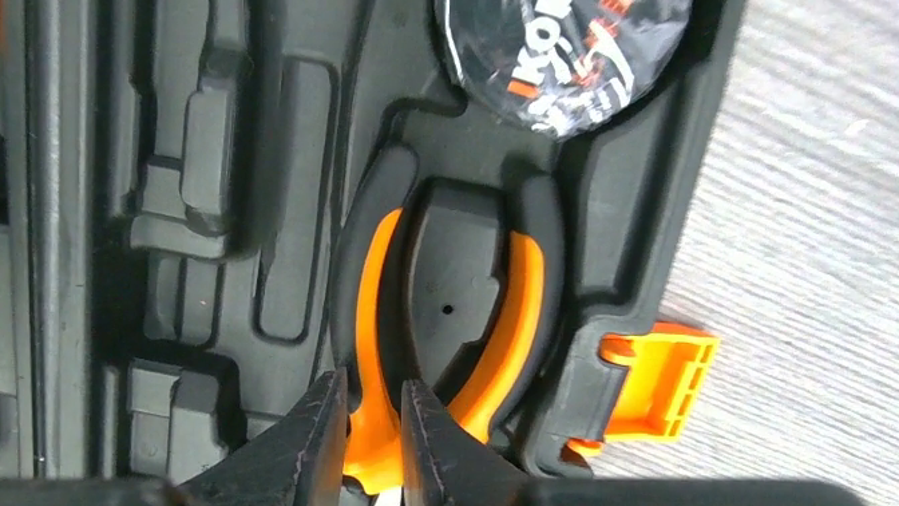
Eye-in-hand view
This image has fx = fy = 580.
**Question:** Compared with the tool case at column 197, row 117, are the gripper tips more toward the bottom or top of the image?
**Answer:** Bottom

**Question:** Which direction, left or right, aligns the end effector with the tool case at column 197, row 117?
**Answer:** Left

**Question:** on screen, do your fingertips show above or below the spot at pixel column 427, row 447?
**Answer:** Above

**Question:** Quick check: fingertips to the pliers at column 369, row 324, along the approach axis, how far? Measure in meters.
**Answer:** ~0.013 meters

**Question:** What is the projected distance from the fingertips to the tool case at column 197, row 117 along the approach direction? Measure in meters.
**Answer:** ~0.044 meters

